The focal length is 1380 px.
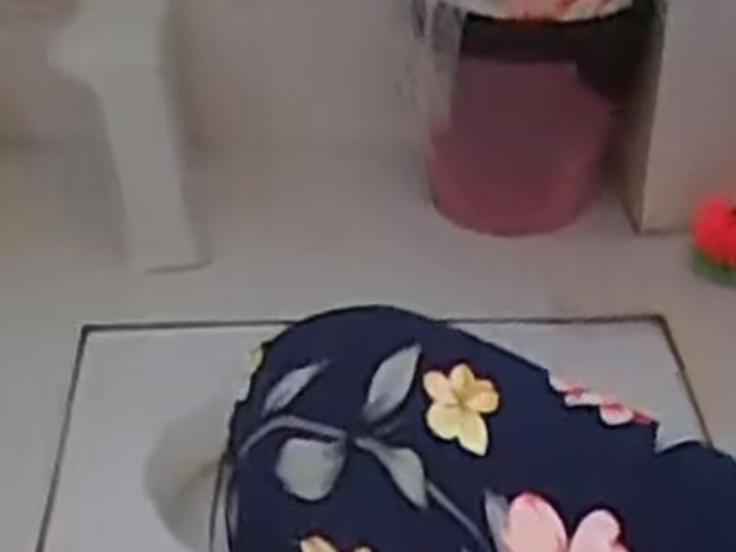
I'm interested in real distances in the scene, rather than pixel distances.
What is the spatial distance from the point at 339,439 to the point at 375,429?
0.043ft

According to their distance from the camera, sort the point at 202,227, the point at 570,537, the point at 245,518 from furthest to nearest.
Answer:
the point at 202,227
the point at 245,518
the point at 570,537

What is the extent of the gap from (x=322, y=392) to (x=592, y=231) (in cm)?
113.4

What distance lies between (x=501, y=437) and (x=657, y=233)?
1.14 meters

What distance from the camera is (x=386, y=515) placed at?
475mm

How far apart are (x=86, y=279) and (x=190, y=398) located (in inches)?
7.09

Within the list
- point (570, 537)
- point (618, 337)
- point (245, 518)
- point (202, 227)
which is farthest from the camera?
point (202, 227)

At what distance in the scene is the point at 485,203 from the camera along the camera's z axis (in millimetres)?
1551

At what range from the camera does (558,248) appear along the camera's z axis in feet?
5.26

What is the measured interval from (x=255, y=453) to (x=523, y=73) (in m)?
0.98

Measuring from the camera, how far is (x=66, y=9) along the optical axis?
1.44 m

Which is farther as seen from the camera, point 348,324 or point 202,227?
point 202,227

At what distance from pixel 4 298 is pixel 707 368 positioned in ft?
2.83

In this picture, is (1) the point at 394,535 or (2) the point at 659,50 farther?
(2) the point at 659,50

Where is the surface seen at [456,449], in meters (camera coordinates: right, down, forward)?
(0.030, 0.059, 0.468)

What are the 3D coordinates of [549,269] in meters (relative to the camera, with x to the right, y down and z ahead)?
(0.214, -0.008, 1.622)

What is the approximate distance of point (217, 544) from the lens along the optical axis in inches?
21.43

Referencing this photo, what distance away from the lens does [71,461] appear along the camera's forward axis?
179.1cm

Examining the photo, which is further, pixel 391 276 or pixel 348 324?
pixel 391 276

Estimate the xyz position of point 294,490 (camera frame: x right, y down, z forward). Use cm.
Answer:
(-2.5, 7.6, 49.6)

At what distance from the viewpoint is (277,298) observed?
5.507 feet

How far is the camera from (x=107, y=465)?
5.906 feet

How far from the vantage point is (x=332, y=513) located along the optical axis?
1.597 ft
